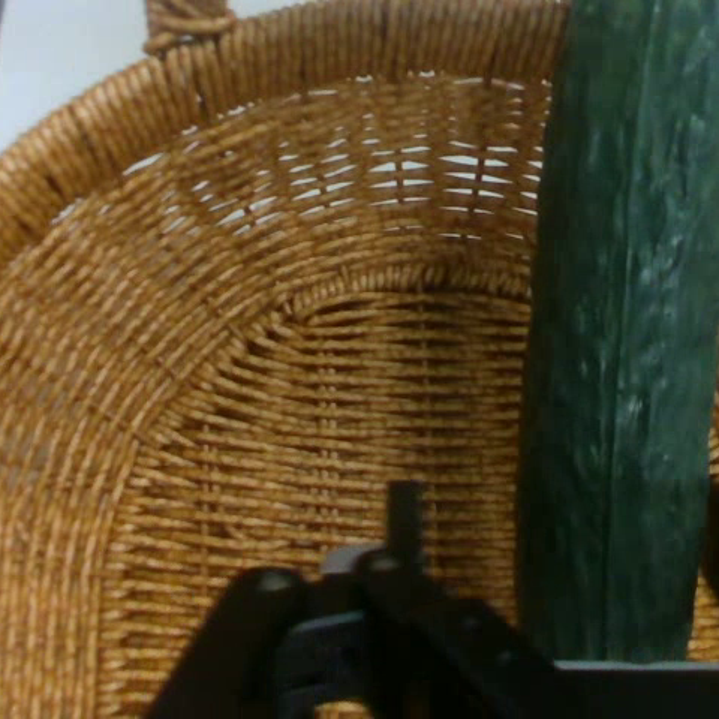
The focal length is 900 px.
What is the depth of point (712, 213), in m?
0.171
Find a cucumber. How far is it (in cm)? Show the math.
Position in the image: (635, 331)
Edges: (532, 317), (718, 336)
Size in the image = √((718 - 532)² + (336 - 317)²) = 187 px
True size ≈ 3.6 cm
Distance from the camera = focal length · true size / size in the image = 900 · 3.6 / 187 = 17.3 cm
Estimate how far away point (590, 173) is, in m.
0.173
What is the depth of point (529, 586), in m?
0.183
